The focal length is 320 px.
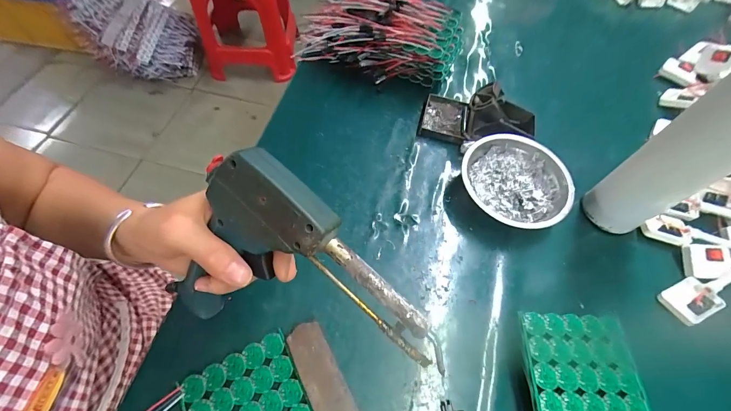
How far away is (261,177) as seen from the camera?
0.200m

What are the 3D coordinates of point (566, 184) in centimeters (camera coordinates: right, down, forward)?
(23.7, -2.5, 38.2)

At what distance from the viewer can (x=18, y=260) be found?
0.201 meters

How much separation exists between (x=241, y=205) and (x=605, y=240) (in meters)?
0.424

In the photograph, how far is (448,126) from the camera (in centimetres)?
45.2

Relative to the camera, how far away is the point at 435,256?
1.200ft

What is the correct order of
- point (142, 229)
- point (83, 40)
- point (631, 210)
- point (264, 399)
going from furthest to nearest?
point (83, 40)
point (631, 210)
point (264, 399)
point (142, 229)

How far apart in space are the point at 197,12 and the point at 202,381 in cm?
164.6

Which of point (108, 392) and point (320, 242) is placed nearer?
point (320, 242)

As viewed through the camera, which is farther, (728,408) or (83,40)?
(83,40)

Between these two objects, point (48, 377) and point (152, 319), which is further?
point (152, 319)

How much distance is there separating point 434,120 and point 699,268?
34.6cm

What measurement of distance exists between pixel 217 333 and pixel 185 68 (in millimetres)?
1680

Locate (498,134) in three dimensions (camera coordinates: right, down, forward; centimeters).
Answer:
(16.8, -8.9, 40.8)

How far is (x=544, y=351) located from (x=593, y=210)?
0.627 ft

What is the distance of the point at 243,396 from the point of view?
287 mm

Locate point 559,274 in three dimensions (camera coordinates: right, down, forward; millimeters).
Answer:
(222, 79, 371)

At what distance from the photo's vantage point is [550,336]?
30.4 centimetres

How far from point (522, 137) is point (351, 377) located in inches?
13.48

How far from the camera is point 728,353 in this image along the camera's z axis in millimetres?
340

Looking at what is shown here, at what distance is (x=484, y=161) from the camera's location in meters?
0.411

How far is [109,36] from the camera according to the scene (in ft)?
4.699

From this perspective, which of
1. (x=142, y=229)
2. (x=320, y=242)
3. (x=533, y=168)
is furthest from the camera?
(x=533, y=168)
